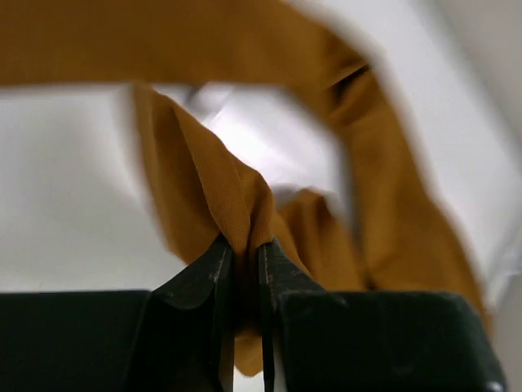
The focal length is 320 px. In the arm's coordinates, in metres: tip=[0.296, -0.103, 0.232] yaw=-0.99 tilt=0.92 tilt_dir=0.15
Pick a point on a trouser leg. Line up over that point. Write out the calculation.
Trouser leg: at (220, 196)
Where the gripper would land: (159, 201)
Error right in the image ≈ -0.018 m (as if seen from straight overhead; perspective puts the point's pixel right of the landing spot)
Error up in the image ≈ 0.019 m
Image right, in the arm's axes = (cos(yaw), sin(yaw)) = (cos(-0.99), sin(-0.99)) = (0.549, -0.836)
Image up, in the arm's axes = (-sin(yaw), cos(yaw)) = (0.836, 0.549)
Move = error right × image right + error up × image up = -0.018 × (0.549, -0.836) + 0.019 × (0.836, 0.549) = (0.006, 0.025) m
New position = tip + move = (0.296, -0.103) + (0.006, 0.025) = (0.302, -0.078) m
Distance to move = √(0.006² + 0.025²) = 0.026 m
Lined up before moving (within 0.02 m)? 0.026 ≥ 0.02, so no
